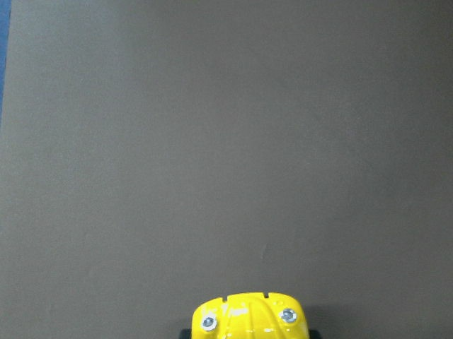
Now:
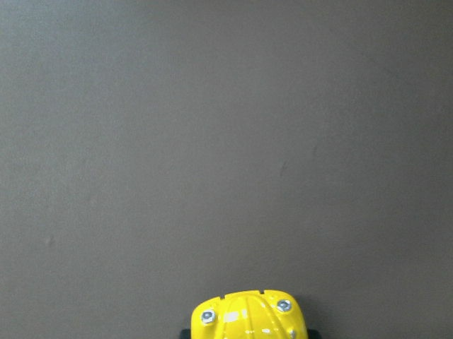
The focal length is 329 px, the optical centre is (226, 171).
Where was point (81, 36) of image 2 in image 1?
[86, 110]
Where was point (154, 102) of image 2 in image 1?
[151, 178]
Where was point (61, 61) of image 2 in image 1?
[66, 133]
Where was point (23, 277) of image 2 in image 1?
out of view
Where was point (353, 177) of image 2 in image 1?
[329, 260]
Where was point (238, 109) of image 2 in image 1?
[228, 189]
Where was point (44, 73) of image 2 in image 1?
[50, 144]
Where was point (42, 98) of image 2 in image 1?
[47, 169]
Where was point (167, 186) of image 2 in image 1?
[159, 260]
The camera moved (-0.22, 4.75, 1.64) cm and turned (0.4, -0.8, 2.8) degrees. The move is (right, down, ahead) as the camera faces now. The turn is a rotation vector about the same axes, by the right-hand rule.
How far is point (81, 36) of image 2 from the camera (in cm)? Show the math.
Same point in image 1: (86, 110)
Lens distortion: small
Without the rotation = (86, 110) rotated by (-0.4, 0.8, -2.8) degrees = (89, 119)
Shift in y = 119 − 36 = 83 px
Pixels from centre = 119 − 171 = -52 px
Depth = (focal length × move down − pixels from centre × move ahead) / shift = (329 × 4.75 − (-52) × 1.64) / 83 = (1562.75 − (-85.28)) / 83 = 1648.03 / 83 = 19.9 cm
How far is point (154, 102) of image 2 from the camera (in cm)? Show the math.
Same point in image 1: (151, 178)
Lens distortion: small
Without the rotation = (151, 178) rotated by (-0.4, 0.8, -2.8) degrees = (156, 184)
Shift in y = 184 − 102 = 82 px
Pixels from centre = 184 − 171 = 13 px
Depth = (focal length × move down − pixels from centre × move ahead) / shift = (329 × 4.75 − 13 × 1.64) / 82 = (1562.75 − 21.32) / 82 = 1541.43 / 82 = 18.8 cm
